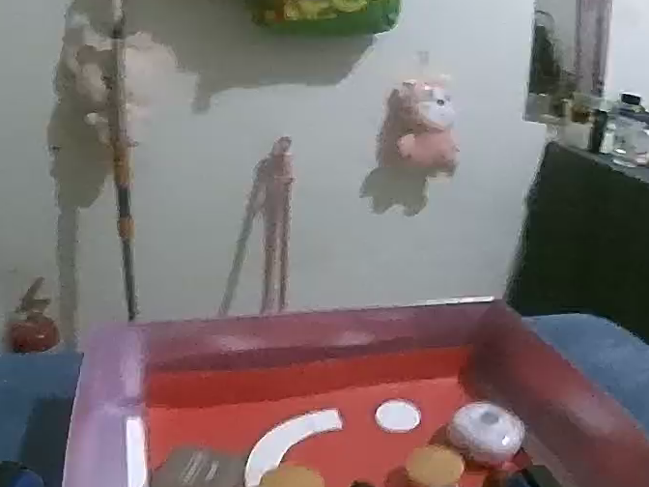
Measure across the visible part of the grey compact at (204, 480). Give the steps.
Actual size ~ 5.5 cm
Edge pixels: (150, 478), (243, 483)
Size in the image = sqrt((243 - 150)**2 + (483 - 478)**2) = 93 px
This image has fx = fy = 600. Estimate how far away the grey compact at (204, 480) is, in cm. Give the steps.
Depth = focal length * actual size / size in the image = 600 * 5.5 / 93 = 35.5 cm
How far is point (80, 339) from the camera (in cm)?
151.2
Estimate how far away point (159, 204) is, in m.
1.41
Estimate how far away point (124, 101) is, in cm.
117.6
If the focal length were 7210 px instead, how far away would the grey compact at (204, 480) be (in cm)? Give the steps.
Depth = focal length * actual size / size in the image = 7210 * 5.5 / 93 = 426.4 cm
